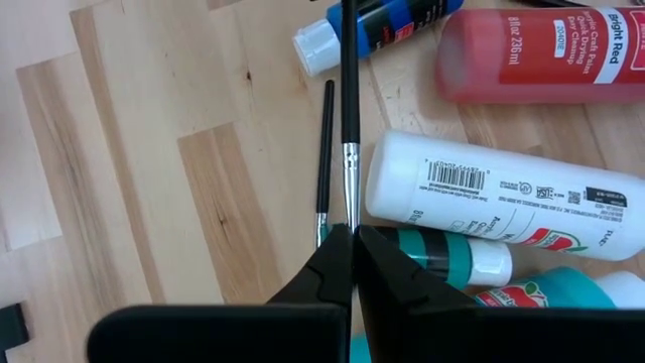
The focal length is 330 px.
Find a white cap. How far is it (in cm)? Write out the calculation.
Location: (316, 41)
Edges: (308, 26), (328, 69)
Apparent span = sqrt((328 - 308)**2 + (69 - 26)**2) = 47 px
Physical span ~ 2.6 cm
Distance from the camera = focal length * physical span / apparent span = 330 * 2.6 / 47 = 18.3 cm
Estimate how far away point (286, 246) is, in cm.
20.7
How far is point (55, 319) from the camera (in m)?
0.207
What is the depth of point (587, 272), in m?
0.204
